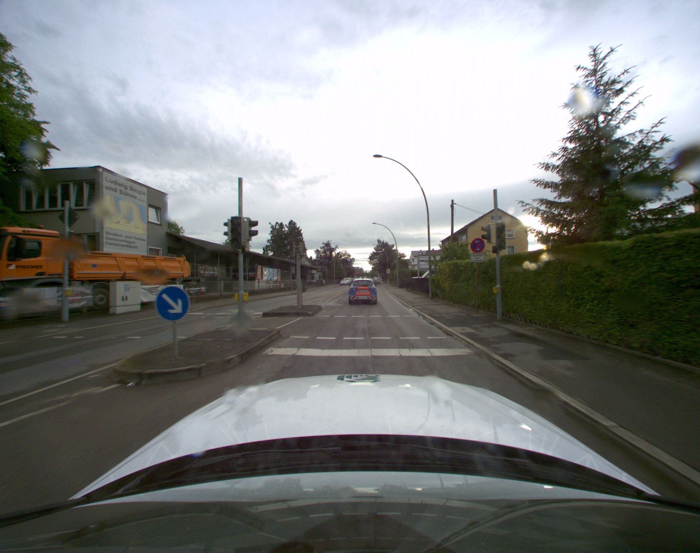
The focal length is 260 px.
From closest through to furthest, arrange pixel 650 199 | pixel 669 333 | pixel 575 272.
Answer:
1. pixel 669 333
2. pixel 575 272
3. pixel 650 199

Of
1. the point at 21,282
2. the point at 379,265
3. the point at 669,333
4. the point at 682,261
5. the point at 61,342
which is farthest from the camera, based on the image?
the point at 379,265

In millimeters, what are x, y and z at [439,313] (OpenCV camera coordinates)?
(3465, 1538, 10733)

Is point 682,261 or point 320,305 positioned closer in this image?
point 682,261

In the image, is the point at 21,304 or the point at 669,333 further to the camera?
the point at 21,304

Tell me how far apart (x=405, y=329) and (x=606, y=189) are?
7.00 metres

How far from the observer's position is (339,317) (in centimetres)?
1035

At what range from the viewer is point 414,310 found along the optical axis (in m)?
12.6

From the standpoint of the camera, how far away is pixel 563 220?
9621 millimetres

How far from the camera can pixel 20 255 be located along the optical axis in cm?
920

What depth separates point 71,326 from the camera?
8.78 meters

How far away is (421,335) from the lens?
6874mm

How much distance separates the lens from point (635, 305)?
4486 mm

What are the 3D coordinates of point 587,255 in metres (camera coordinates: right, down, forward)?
(4.76, -0.40, 5.37)

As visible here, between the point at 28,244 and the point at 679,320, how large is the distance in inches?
683

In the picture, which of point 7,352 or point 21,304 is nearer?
point 7,352

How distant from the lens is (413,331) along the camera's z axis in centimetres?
742

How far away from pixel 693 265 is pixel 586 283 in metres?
1.87

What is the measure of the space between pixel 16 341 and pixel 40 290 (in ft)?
10.6

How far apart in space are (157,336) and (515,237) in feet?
157

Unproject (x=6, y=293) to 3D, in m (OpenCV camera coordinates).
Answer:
(-10.65, 0.56, 8.01)

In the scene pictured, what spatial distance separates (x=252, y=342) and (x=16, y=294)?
8954mm

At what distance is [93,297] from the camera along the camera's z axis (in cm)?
1047
